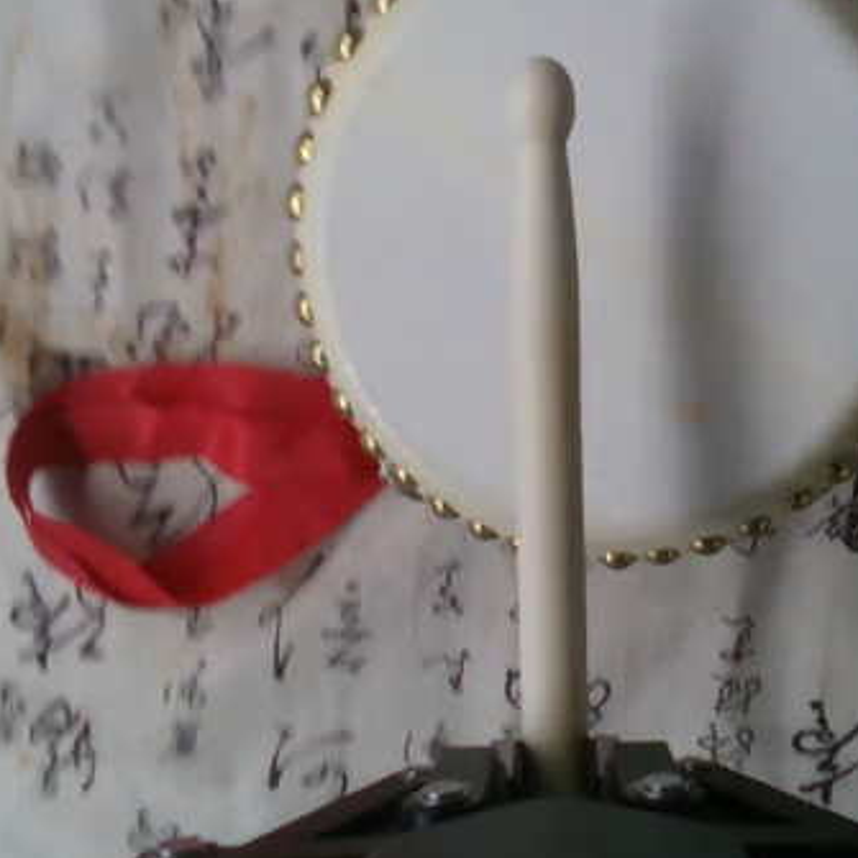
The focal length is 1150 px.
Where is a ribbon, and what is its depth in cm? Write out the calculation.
Pixel: (239, 416)
Opposite edges: (137, 369), (245, 584)
Size in the image = sqrt((245 - 137)^2 + (584 - 369)^2) = 241 px
Real size ≈ 8.6 cm
Depth = focal length * real size / size in the image = 1150 * 8.6 / 241 = 41.0 cm
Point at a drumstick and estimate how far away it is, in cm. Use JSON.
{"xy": [541, 103], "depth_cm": 20.7}
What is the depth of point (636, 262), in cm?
27.3
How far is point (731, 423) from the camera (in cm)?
28.2
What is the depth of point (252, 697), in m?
0.442
